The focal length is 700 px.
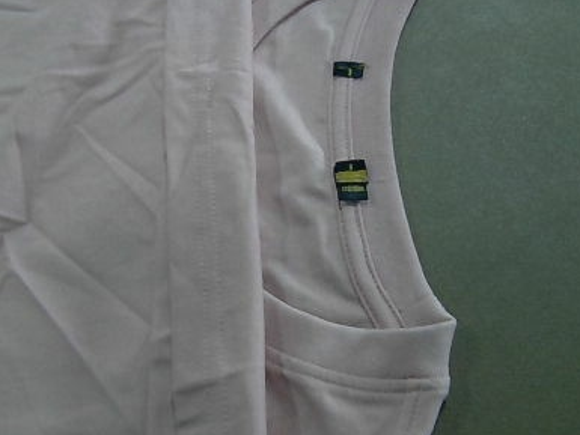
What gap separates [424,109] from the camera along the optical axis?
27.1cm

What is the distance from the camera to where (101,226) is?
270 millimetres

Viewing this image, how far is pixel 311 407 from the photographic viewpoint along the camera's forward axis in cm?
23.1

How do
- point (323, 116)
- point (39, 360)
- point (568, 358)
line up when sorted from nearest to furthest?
point (568, 358) → point (39, 360) → point (323, 116)

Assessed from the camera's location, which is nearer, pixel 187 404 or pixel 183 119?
pixel 187 404

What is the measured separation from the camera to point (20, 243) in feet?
0.89

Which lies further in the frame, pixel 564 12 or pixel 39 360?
pixel 564 12

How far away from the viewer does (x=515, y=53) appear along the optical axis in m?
0.28

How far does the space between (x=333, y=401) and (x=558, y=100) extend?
13.9 centimetres

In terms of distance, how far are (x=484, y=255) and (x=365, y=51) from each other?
98mm

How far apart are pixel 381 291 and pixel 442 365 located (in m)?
0.03

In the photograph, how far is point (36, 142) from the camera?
29.1 cm

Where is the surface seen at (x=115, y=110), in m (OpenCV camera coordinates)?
(-0.074, -0.045, 0.292)

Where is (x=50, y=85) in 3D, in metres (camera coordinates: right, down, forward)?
(-0.105, -0.058, 0.301)

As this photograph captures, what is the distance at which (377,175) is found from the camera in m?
0.26

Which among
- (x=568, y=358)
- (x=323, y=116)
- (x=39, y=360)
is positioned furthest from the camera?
(x=323, y=116)

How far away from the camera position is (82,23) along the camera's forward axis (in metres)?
0.31

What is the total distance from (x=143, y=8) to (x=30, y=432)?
185 millimetres

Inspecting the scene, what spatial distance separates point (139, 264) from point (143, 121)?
0.207 ft

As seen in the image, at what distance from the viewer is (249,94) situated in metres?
0.28

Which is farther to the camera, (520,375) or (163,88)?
(163,88)

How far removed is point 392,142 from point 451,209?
3.5cm

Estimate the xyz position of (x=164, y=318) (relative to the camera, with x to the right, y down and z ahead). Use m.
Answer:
(-0.045, 0.036, 0.250)
